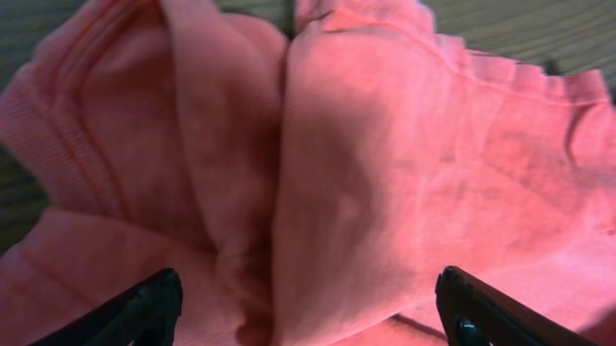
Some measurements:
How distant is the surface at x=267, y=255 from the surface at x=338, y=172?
43 mm
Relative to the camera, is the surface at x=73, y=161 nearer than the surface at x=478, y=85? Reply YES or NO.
YES
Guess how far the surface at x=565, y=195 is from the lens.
179 mm
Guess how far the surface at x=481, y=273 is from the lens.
157 mm
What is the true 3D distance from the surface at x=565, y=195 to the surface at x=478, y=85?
84 mm
